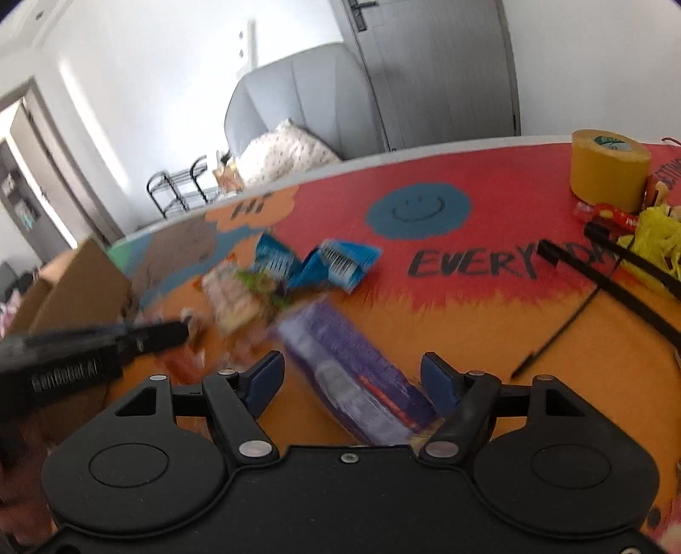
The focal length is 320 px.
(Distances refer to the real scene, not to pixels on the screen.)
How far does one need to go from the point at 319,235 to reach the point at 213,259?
0.416 feet

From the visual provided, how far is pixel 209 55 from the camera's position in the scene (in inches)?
55.95

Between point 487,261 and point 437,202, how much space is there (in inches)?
3.51

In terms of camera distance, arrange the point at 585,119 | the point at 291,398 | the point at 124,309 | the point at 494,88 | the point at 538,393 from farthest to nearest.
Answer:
the point at 494,88 > the point at 585,119 > the point at 124,309 > the point at 291,398 > the point at 538,393

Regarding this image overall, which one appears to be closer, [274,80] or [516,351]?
[516,351]

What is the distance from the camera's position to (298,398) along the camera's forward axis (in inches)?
7.04

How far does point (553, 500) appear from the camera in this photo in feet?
0.119

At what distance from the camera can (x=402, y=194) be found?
300 millimetres

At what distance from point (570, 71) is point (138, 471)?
1.299m

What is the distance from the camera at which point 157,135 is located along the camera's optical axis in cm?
185.0

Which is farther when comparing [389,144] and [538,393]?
[389,144]

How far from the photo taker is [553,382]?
79mm

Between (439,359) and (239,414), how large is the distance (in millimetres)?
82

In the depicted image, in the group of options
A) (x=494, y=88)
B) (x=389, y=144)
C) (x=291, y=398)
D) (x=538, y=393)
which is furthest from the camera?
(x=389, y=144)

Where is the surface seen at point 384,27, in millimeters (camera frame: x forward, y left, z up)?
(1255, -183, 1321)

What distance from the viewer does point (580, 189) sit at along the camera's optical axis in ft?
0.705

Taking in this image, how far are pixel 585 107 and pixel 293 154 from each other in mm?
972

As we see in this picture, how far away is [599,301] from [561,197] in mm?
121

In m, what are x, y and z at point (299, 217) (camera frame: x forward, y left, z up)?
(0.328, 0.053, 0.067)

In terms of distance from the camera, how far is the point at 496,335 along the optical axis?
0.168 m

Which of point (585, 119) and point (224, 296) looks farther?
point (585, 119)

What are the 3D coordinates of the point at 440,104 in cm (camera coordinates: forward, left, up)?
(153.8, -50.9, 99.5)

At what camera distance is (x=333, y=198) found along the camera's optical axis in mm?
336
